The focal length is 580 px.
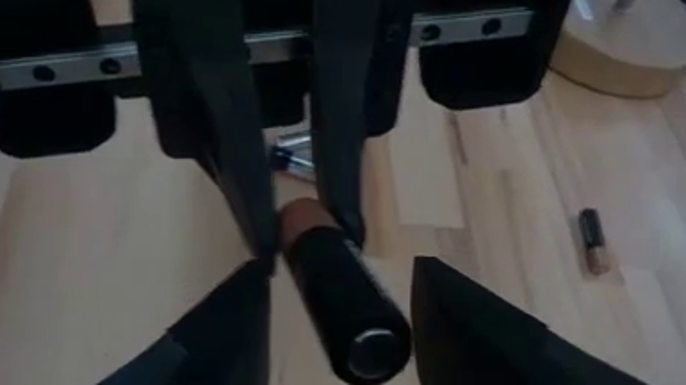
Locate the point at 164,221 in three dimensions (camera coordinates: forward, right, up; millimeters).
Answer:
(321, -102, -17)

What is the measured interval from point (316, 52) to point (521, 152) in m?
0.299

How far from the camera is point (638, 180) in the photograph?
1.412 feet

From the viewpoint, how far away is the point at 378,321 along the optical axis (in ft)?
0.296

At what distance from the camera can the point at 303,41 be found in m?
0.175

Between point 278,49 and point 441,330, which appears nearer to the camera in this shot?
point 441,330

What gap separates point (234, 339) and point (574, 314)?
32.0 cm

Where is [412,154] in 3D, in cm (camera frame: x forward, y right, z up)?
(39.6, 4.5, 2.6)

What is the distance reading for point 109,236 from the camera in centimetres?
30.8

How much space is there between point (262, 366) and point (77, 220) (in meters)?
0.257

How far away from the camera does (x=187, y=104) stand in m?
0.160

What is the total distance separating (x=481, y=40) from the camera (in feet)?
0.656

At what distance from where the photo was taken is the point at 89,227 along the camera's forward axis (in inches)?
12.15

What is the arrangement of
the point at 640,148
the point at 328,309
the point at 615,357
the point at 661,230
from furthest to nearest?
the point at 640,148 > the point at 661,230 > the point at 615,357 > the point at 328,309

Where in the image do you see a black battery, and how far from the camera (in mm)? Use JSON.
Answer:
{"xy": [343, 309], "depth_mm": 94}

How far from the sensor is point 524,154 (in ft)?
1.379

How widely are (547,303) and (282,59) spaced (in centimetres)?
24.1

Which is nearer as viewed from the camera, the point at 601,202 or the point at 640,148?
the point at 601,202
